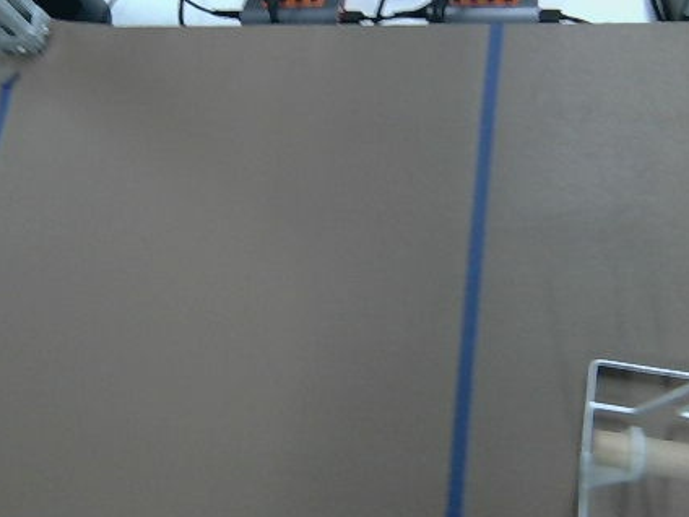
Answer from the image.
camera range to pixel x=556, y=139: 51.6 centimetres
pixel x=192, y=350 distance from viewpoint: 52.7 centimetres
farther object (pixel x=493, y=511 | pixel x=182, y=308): Pixel x=182, y=308
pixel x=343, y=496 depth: 47.7 centimetres
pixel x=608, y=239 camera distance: 49.0 centimetres
